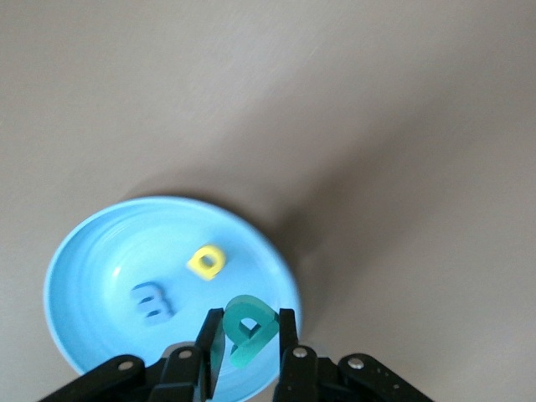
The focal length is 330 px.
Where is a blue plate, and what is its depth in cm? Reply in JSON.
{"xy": [138, 242], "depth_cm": 25.5}
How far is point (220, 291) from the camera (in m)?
0.266
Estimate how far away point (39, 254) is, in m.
0.266
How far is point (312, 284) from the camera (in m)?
0.269
